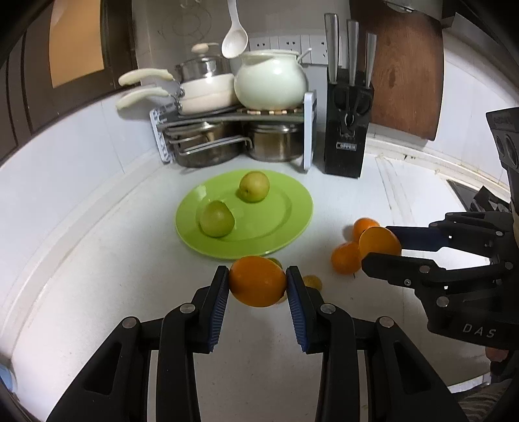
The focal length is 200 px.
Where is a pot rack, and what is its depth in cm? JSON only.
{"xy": [227, 117], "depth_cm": 37.1}
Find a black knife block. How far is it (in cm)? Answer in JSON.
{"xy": [345, 130], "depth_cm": 33.5}
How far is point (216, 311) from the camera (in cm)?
8.3
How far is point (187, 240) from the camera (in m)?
0.264
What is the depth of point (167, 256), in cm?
26.9
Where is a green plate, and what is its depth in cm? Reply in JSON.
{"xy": [276, 224], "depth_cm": 29.4}
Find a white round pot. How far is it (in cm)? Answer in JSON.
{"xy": [271, 81], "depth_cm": 29.9}
